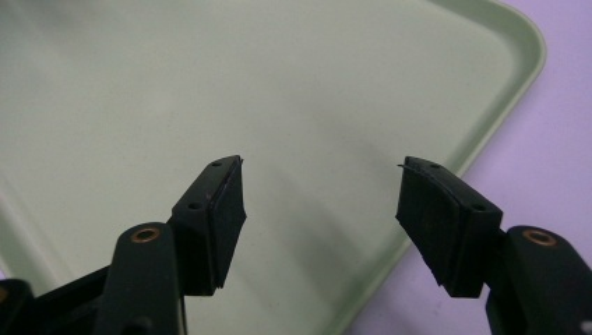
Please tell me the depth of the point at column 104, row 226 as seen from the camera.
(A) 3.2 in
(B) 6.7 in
B

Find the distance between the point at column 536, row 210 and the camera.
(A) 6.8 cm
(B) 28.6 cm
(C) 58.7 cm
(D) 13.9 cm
D

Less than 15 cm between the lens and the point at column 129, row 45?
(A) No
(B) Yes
A

